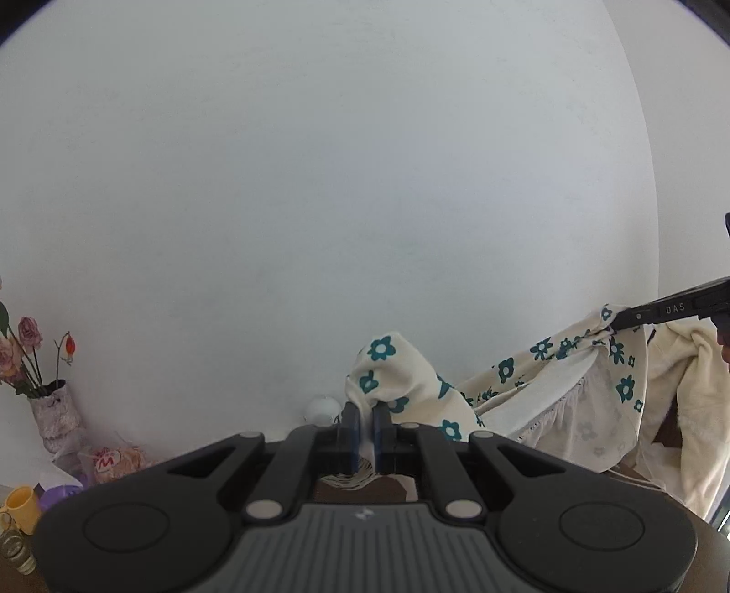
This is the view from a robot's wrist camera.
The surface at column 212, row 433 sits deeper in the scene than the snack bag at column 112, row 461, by twenty centimetres.
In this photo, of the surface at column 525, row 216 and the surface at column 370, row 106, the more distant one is the surface at column 525, row 216.
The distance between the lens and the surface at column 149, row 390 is sixty-seven centimetres.
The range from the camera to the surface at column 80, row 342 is sixty-one centimetres.
